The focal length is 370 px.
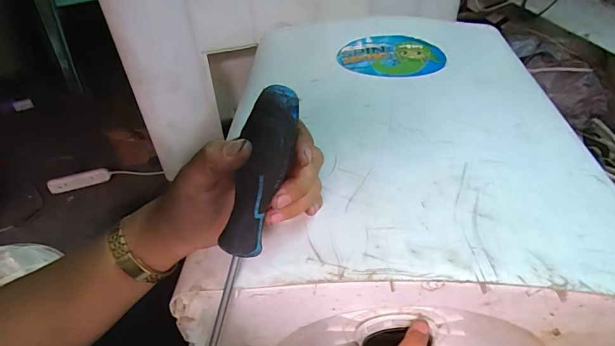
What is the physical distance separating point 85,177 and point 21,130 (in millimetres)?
560

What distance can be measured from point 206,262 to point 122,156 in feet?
3.629

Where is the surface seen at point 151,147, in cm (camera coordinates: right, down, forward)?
(-51.7, -8.5, 122.5)

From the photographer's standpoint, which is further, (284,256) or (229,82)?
(229,82)

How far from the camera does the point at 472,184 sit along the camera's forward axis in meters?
0.307

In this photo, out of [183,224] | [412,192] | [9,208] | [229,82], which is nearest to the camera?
[183,224]

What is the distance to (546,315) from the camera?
11.08 inches

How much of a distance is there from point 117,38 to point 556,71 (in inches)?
32.21

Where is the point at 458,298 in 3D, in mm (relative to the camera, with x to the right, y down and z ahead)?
(113, 94, 277)

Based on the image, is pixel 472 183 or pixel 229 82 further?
pixel 229 82

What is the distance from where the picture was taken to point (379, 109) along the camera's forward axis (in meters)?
0.396

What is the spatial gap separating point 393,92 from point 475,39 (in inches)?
9.03

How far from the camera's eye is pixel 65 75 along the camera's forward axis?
1568 mm

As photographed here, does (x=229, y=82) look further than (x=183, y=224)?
Yes

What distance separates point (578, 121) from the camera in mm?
731

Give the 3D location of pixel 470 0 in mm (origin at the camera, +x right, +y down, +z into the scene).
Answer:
(456, -482, 1038)

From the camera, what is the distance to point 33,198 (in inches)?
45.65

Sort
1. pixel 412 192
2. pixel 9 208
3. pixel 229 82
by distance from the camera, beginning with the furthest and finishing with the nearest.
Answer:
pixel 9 208 → pixel 229 82 → pixel 412 192

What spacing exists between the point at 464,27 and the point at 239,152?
1.689 feet

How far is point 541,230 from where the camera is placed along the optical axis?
0.276 m

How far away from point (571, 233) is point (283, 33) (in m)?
0.528

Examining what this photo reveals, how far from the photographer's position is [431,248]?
260 mm

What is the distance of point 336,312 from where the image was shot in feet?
0.980
